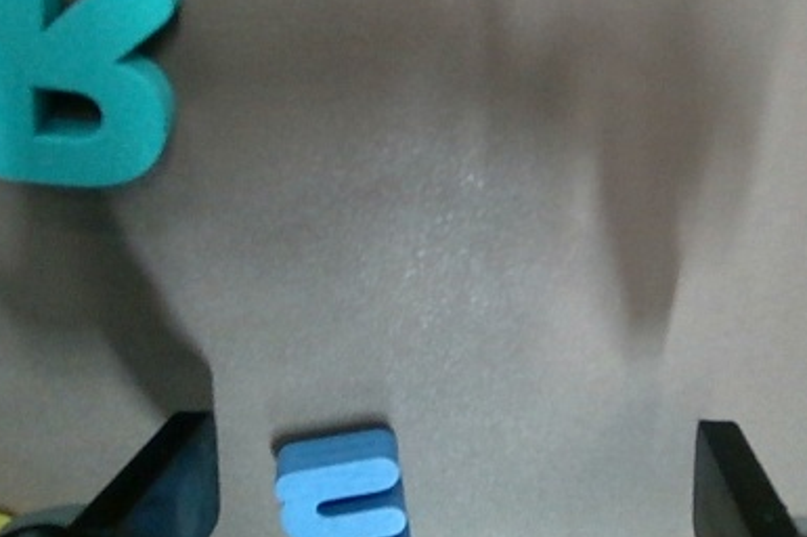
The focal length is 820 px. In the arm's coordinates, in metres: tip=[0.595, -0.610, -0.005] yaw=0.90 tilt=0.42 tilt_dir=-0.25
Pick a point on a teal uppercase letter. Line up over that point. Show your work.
Teal uppercase letter: pixel (38, 57)
Where the gripper would land: (455, 443)
Gap right in the picture: about -0.054 m
Gap up in the picture: about 0.092 m
Picture right, in the arm's axes = (cos(yaw), sin(yaw)) = (cos(0.90), sin(0.90)) = (0.622, 0.783)
Picture up, in the arm's axes = (-sin(yaw), cos(yaw)) = (-0.783, 0.622)
Move = gap right * picture right + gap up * picture up = -0.054 * (0.622, 0.783) + 0.092 * (-0.783, 0.622) = (-0.106, 0.015) m
New position = tip + move = (0.595, -0.610) + (-0.106, 0.015) = (0.489, -0.595) m
Length of the move = sqrt((-0.106)^2 + 0.015^2) = 0.107 m
Already lined up (within 0.02 m)? 0.107 >= 0.02, so no
